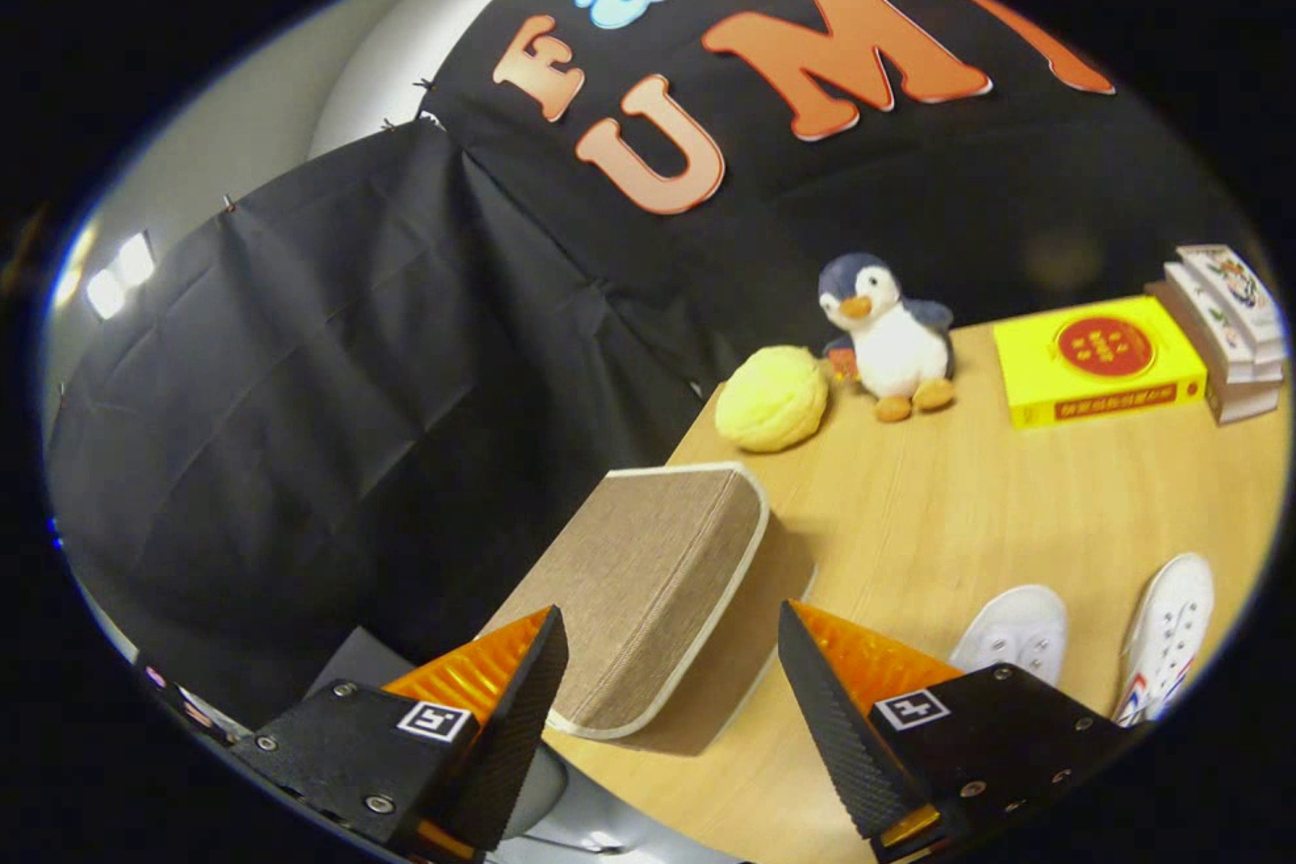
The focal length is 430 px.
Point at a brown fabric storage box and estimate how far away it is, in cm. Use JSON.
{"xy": [651, 591], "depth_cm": 28.0}
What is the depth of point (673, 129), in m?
0.605
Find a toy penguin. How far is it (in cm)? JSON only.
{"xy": [887, 337], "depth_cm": 46.5}
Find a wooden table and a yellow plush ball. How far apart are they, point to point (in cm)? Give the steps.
Wooden table: at (993, 525), depth ≈ 30.4 cm
Yellow plush ball: at (772, 399), depth ≈ 55.3 cm
Offset in the image plane ≈ 21.8 cm
Depth offset = 55.3 - 30.4 = 24.9 cm
Distance = √(offset in the image plane² + depth offset²) = √(21.8² + 24.9²) = 33.1 cm
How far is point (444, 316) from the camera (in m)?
0.944
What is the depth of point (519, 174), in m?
0.900
